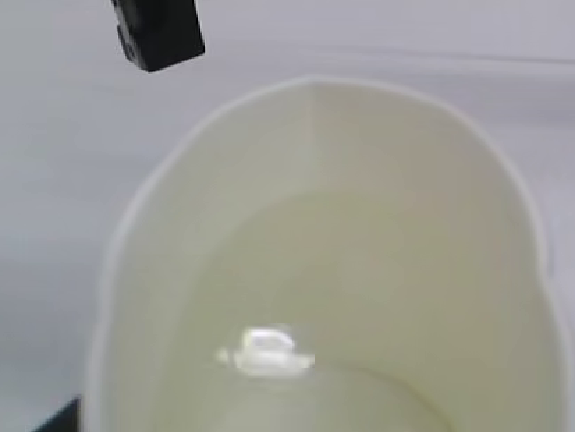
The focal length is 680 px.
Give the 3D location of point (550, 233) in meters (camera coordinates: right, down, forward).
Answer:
(0.106, 0.007, 0.275)

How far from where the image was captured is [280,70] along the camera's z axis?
1.289 feet

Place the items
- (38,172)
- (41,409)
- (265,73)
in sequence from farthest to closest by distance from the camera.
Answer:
1. (265,73)
2. (38,172)
3. (41,409)

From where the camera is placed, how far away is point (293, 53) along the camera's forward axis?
408mm

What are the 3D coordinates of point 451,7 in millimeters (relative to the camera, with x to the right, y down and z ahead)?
(108, -137, 442)

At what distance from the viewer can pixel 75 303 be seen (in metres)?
0.27

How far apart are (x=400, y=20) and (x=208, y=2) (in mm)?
136

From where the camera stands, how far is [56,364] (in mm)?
244

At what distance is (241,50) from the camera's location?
1.359ft

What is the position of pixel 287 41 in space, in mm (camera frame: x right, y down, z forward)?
(0, -108, 420)

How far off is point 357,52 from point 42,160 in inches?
7.35

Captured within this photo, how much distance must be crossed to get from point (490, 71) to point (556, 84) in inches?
1.40

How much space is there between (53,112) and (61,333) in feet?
0.53

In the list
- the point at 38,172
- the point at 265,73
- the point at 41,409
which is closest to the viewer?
the point at 41,409

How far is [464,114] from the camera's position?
1.124 ft

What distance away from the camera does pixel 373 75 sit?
381mm

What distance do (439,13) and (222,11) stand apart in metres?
0.14

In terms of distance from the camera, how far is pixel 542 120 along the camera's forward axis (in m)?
0.34

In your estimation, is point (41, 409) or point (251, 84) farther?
point (251, 84)

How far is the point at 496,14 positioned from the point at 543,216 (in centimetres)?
19.9

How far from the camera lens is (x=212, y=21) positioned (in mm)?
450

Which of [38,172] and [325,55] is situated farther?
[325,55]
